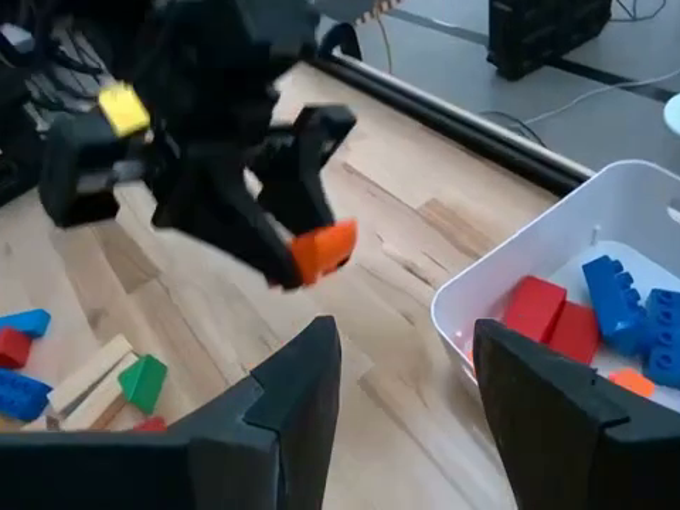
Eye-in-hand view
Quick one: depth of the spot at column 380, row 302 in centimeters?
39.3 cm
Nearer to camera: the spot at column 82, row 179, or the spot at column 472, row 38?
the spot at column 82, row 179
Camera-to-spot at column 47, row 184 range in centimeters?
20.3 cm
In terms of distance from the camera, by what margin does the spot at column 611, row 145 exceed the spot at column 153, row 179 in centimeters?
134.8 cm
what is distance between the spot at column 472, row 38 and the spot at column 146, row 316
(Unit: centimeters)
221.8 cm
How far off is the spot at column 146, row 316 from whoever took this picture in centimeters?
45.0 cm
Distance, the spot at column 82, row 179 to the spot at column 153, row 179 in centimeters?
3.8 cm
